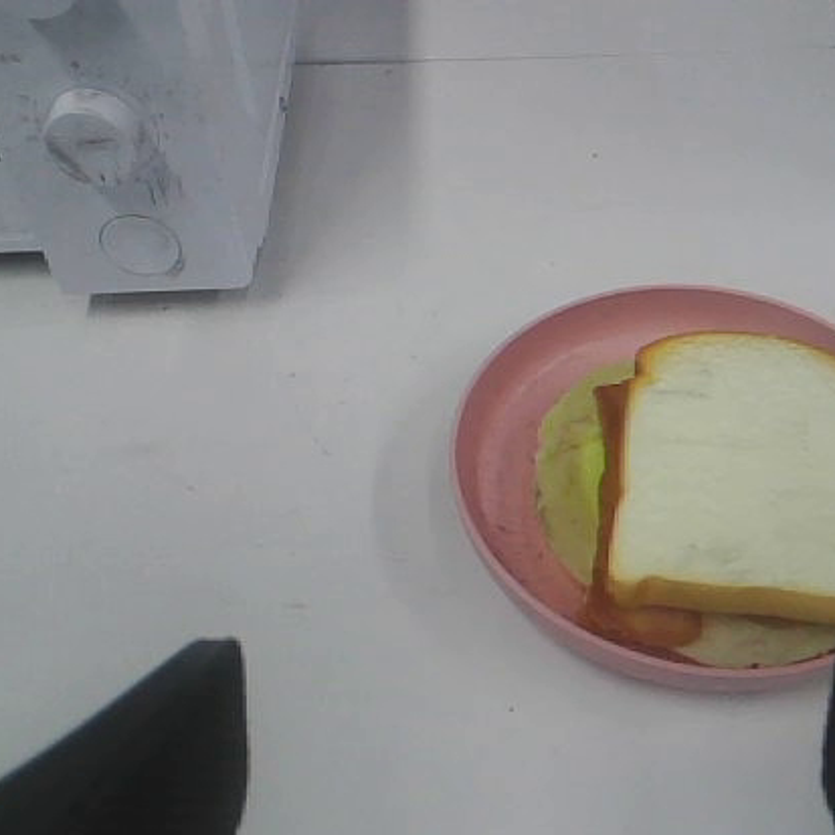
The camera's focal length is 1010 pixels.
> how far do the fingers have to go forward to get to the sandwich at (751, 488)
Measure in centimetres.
24.7 cm ahead.
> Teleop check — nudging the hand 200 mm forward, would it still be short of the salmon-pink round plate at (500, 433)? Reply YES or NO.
YES
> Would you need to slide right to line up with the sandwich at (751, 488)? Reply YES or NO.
YES
